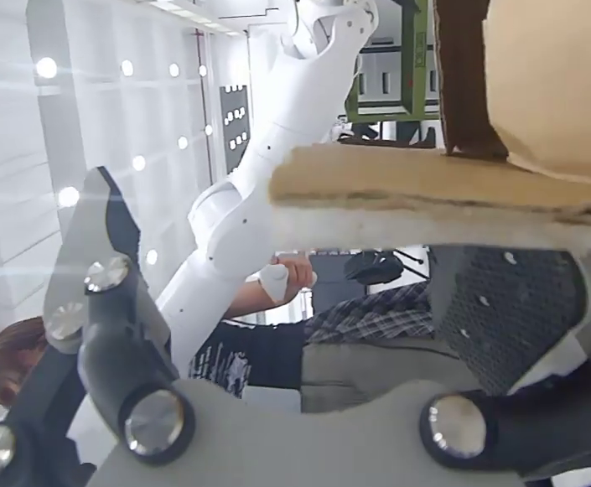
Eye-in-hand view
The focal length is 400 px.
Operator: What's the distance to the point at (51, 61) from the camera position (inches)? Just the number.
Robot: 178.2
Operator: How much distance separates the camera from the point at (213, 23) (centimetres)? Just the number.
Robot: 622.4
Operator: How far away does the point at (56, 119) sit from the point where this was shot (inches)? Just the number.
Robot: 187.5
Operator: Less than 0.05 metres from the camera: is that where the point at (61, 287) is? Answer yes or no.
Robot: no
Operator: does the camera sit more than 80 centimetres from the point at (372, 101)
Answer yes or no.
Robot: yes
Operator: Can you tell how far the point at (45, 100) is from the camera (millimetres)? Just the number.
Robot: 4604
